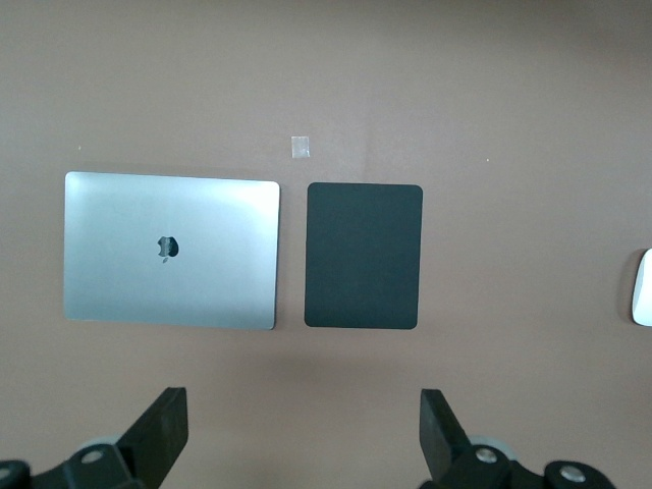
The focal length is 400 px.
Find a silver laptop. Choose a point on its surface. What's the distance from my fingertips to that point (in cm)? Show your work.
Where the fingertips would meet: at (304, 398), depth ≈ 16.4 cm
Silver laptop: at (170, 250), depth ≈ 55.6 cm
Forward = object depth - fingertip depth = 55.6 - 16.4 = 39.2 cm
Right of the fingertips ≈ -21.3 cm
Down from the fingertips ≈ -6.1 cm
Total distance = √(forward² + right² + down²) = √(39.2² + (-21.3)² + (-6.1)²) = 45.0 cm
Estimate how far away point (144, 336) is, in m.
0.576
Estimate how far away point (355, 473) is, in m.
0.589
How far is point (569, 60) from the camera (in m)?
0.546
